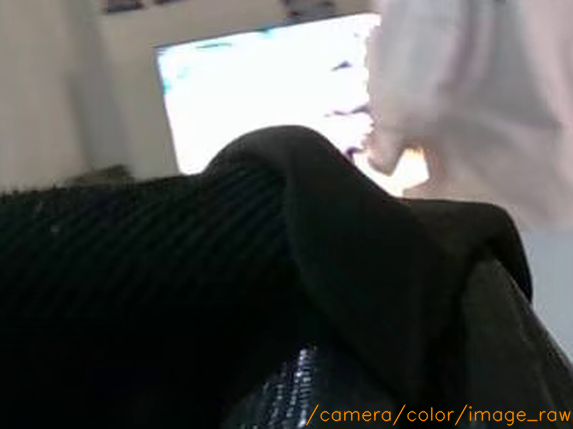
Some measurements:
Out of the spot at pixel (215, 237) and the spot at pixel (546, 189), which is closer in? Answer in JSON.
{"estimate": "spot at pixel (215, 237)"}
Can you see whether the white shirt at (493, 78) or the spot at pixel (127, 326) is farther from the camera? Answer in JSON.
{"estimate": "white shirt at (493, 78)"}
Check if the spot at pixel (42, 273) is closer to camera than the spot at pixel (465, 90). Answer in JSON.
{"estimate": true}
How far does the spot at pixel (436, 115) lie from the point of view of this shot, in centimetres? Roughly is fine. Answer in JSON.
{"estimate_cm": 105}
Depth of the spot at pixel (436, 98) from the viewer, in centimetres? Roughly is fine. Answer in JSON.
{"estimate_cm": 103}
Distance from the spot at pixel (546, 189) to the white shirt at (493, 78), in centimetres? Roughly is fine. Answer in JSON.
{"estimate_cm": 19}
